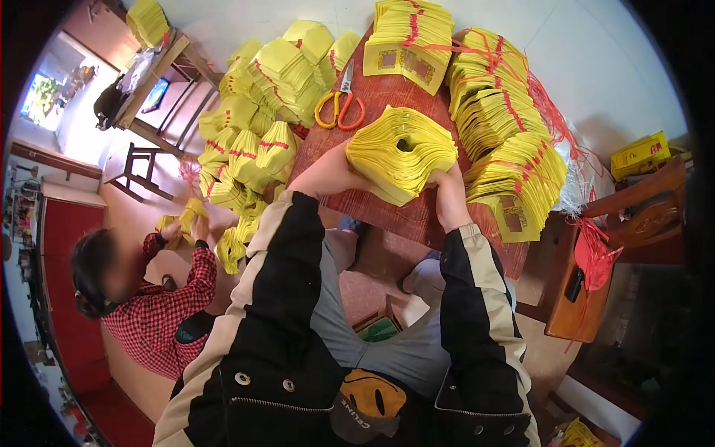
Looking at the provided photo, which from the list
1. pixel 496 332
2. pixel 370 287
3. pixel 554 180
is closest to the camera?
pixel 496 332

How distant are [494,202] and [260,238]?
0.484m

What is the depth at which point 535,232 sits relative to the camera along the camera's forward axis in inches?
13.13

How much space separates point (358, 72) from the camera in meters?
0.499

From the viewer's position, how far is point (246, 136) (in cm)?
72.8

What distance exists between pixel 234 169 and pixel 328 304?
594mm

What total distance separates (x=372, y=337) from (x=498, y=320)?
1.216 feet

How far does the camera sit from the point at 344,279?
92.4 centimetres

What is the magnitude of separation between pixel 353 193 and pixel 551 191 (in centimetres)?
43.1

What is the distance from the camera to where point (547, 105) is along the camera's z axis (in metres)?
0.424

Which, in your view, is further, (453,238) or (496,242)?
(496,242)

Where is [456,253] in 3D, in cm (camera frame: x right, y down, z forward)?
(17.6, 4.7, 35.0)

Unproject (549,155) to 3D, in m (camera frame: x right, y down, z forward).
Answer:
(0.432, -0.153, 0.337)

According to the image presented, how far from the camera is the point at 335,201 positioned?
0.481m

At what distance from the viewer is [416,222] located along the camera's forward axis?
47.0cm

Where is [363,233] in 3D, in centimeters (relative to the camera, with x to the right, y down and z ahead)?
(4.9, 3.1, 91.1)

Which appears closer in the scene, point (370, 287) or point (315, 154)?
point (315, 154)

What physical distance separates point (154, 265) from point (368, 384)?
4.774 ft

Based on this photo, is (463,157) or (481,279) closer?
(481,279)

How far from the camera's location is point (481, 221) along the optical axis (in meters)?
0.460

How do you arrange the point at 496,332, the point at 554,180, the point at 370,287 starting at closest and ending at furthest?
1. the point at 496,332
2. the point at 554,180
3. the point at 370,287

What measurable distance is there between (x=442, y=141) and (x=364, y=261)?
2.193ft

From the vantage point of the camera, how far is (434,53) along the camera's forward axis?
0.356 metres
